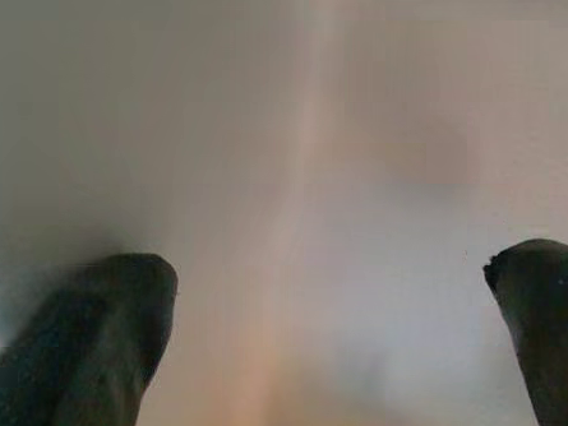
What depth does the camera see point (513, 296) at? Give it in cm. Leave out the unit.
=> 9.0
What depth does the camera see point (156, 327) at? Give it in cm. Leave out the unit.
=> 8.3
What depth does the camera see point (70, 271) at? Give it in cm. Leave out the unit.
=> 8.2
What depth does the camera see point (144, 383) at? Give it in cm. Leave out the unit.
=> 8.4
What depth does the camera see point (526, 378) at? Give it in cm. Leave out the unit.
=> 8.7
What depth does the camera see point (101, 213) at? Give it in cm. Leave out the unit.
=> 8.4
